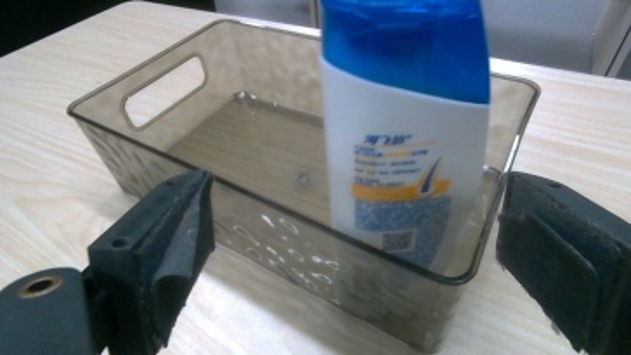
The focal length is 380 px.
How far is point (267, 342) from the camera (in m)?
0.202
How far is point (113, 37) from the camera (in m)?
0.515
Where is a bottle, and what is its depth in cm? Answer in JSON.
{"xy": [403, 42], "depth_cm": 9.8}
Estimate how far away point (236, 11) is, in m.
2.087
